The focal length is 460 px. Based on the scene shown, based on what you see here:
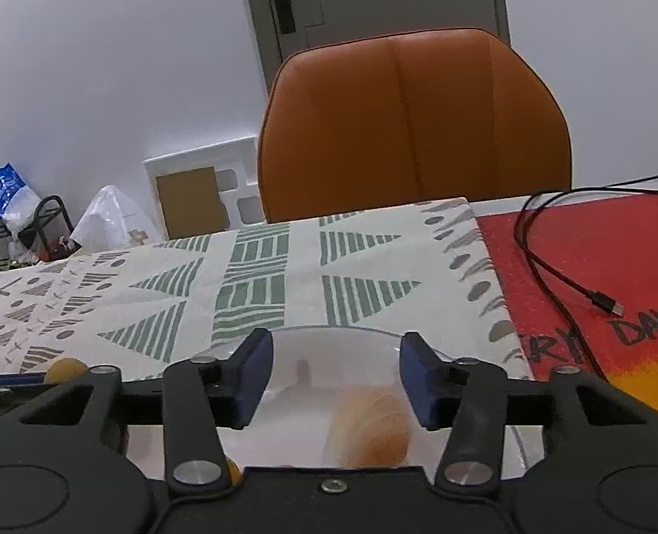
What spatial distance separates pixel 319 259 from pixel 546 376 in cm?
21.7

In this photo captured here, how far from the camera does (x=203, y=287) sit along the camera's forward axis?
391mm

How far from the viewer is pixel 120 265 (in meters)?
0.471

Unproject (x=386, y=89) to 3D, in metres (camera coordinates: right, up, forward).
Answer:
(0.089, 0.274, 0.676)

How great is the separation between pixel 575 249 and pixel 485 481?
0.353 meters

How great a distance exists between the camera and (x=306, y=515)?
0.170ft

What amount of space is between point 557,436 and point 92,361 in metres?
0.338

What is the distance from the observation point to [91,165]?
169.6 centimetres

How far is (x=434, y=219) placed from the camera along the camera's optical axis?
1.399ft

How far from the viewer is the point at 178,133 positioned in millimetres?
1635

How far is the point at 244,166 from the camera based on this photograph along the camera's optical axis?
167.0 centimetres

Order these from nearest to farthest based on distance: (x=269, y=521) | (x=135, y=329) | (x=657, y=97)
(x=269, y=521) < (x=135, y=329) < (x=657, y=97)

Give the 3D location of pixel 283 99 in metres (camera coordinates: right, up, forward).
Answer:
(-0.067, 0.244, 0.641)

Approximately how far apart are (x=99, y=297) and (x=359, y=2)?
1.382 meters

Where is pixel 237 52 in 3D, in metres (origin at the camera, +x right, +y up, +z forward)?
(-0.327, 0.753, 1.482)

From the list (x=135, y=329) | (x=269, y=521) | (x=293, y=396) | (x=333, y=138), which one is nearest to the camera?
(x=269, y=521)

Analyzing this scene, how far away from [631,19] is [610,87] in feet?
0.681

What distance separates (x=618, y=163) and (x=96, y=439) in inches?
46.74

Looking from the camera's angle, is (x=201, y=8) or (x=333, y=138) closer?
(x=333, y=138)

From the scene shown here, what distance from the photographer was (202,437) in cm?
6.8

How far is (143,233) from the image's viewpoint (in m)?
1.619

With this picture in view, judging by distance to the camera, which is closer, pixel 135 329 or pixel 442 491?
pixel 442 491

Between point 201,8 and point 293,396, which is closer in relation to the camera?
point 293,396
